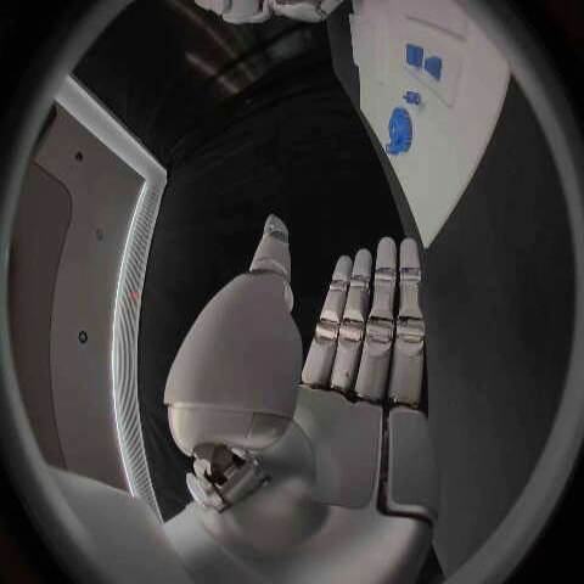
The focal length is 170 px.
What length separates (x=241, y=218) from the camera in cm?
89.5

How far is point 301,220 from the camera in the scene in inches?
31.06

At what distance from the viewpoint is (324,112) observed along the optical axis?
3.039 feet

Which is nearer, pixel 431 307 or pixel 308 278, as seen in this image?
pixel 431 307

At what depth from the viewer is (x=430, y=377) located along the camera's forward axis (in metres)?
0.21

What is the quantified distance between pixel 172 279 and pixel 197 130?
123.3cm

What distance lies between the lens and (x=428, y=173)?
0.16 m

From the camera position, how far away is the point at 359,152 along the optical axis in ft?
2.56

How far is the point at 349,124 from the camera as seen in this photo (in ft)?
2.77

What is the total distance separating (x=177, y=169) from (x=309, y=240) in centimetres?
170.1

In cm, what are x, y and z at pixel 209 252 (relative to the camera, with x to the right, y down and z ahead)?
(-51.1, -19.6, 90.8)

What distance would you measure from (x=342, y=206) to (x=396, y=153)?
1.808 feet

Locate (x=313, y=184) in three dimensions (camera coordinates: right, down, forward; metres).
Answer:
(0.098, -0.468, 0.813)

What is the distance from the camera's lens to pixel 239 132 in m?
1.14

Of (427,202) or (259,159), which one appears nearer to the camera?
(427,202)

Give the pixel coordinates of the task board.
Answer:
[481,146]

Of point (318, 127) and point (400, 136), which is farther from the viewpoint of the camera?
point (318, 127)

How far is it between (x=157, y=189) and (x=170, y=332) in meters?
1.30
